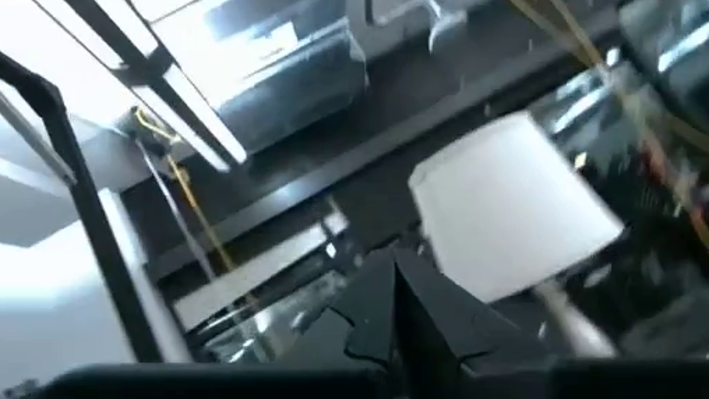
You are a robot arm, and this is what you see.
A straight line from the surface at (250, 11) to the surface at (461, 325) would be 3.0 m long.
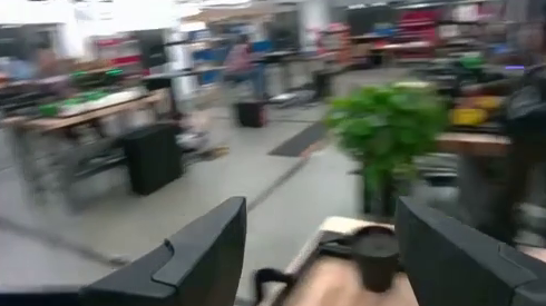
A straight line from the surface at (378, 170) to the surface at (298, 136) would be 4.3 m long.
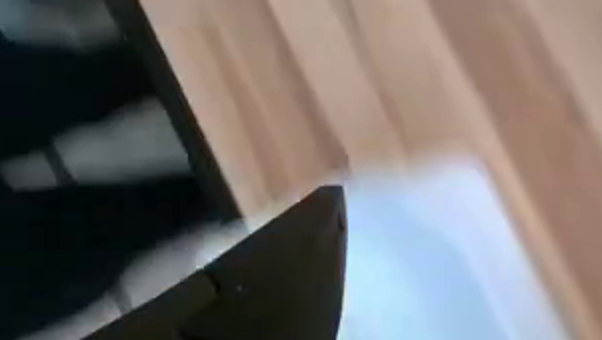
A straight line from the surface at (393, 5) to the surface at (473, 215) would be 0.1 m long.
